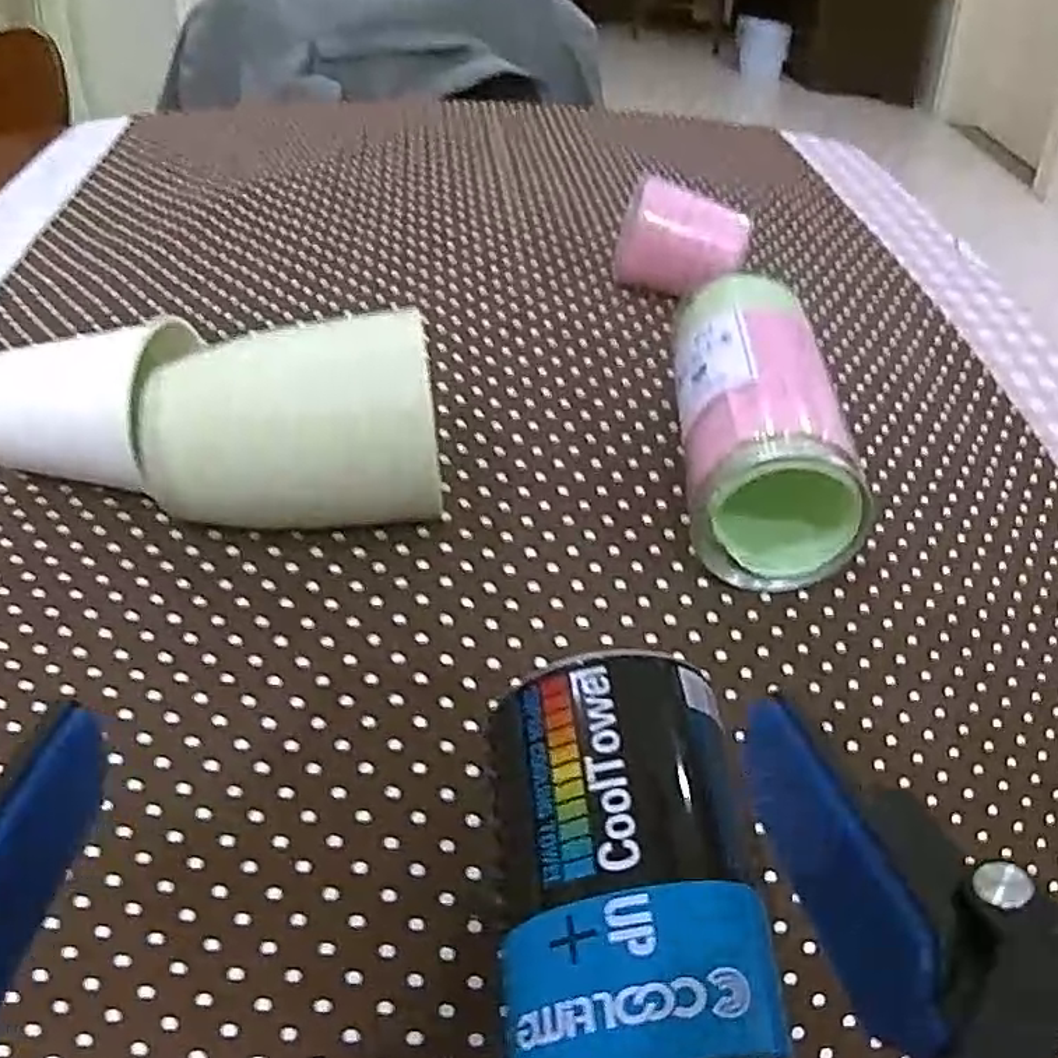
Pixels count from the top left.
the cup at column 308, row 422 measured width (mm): 71
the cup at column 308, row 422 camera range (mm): 289
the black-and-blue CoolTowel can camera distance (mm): 148
